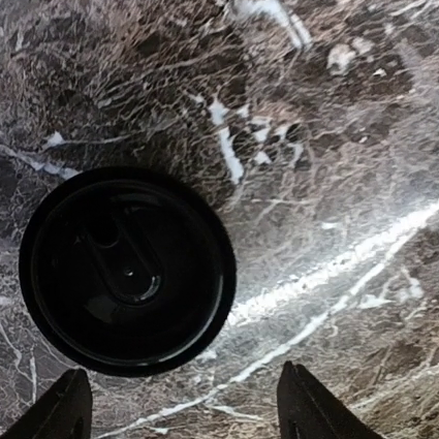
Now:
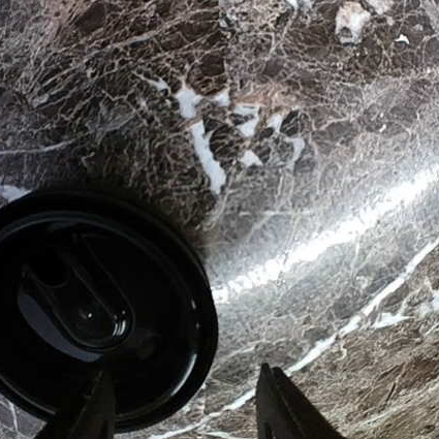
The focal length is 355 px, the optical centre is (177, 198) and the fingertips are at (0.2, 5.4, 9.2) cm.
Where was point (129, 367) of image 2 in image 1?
[157, 321]
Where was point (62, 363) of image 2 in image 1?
[98, 320]
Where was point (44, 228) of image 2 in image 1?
[104, 197]
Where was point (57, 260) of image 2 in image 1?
[111, 223]
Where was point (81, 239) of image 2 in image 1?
[131, 211]
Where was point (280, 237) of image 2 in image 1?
[283, 221]
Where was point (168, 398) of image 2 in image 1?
[188, 346]
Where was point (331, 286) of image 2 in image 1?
[323, 266]
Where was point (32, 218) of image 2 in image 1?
[99, 184]
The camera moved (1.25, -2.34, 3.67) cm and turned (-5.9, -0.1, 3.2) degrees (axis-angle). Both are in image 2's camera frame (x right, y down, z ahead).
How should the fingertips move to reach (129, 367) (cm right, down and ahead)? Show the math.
Match in image 1: (157, 321)
Lens distortion: too large to triangulate
Depth by eye ~ 12.4 cm
Right of the camera ~ -1.8 cm
Down from the camera ~ 6.4 cm
Offset = (right, down, depth) - fingertips = (-1.8, 6.4, 12.4) - (0.2, 5.4, 9.2) = (-2.0, 1.0, 3.2) cm
Would closing now pinch that exact spot? no
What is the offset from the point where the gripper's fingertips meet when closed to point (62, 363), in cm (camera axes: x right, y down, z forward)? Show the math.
Match in image 1: (98, 320)
Lens distortion: too large to triangulate
Depth by eye ~ 13.0 cm
Right of the camera ~ -4.7 cm
Down from the camera ~ 6.7 cm
Offset = (right, down, depth) - fingertips = (-4.7, 6.7, 13.0) - (0.2, 5.4, 9.2) = (-4.9, 1.3, 3.8) cm
Would closing now pinch that exact spot? no
